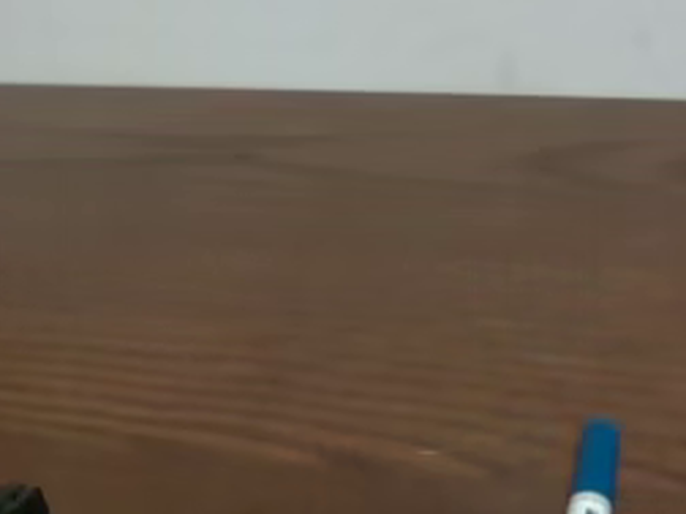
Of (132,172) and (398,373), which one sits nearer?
(398,373)

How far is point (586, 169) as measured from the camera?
0.522m

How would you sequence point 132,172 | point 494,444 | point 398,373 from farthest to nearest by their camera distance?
point 132,172 > point 398,373 > point 494,444

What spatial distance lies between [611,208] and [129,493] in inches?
11.43

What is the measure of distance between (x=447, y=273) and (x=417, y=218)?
0.060m

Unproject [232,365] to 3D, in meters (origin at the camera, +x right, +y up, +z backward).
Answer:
(-0.047, -0.048, -0.404)

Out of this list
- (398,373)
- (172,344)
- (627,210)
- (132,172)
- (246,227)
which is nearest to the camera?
(398,373)

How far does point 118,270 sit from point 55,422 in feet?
0.379

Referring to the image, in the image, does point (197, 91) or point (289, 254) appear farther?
point (197, 91)

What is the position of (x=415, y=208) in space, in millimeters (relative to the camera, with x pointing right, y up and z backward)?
(42, 28, -506)

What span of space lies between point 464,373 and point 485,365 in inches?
0.43

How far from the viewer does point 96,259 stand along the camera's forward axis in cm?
49.7

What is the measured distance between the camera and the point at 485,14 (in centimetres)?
60.2

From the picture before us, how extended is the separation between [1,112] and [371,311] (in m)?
0.398

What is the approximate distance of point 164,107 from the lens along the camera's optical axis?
26.53 inches

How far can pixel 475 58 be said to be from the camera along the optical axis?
622 millimetres

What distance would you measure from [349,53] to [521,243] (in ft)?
0.819

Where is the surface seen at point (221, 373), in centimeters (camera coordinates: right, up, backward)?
(-5.1, -5.1, -39.9)

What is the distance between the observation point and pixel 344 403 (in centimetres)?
37.3

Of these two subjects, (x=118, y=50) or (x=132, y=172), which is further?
(x=118, y=50)

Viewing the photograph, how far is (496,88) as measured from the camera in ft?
2.066

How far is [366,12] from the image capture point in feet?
2.054

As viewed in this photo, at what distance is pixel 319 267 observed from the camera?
1.522ft
